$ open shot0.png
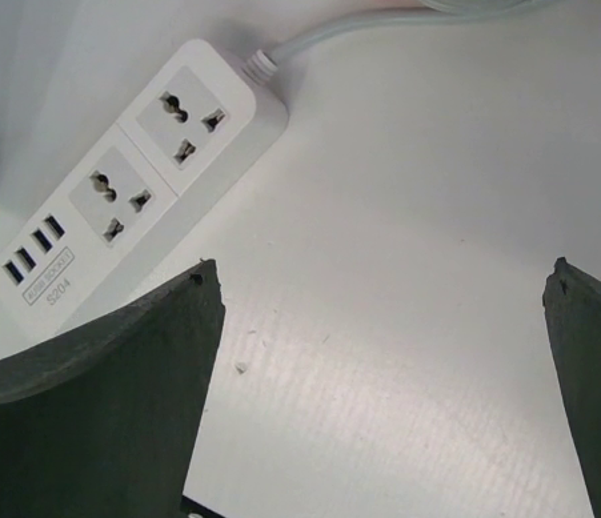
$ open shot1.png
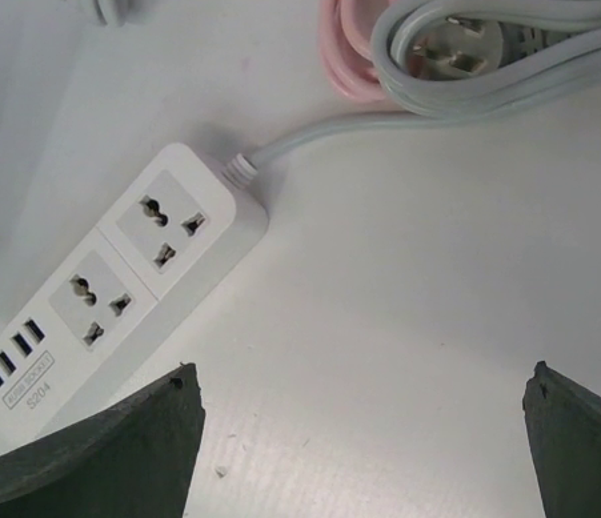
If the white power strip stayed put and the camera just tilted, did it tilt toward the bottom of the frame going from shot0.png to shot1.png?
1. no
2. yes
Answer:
1
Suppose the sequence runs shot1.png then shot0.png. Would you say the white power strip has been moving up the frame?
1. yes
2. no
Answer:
1
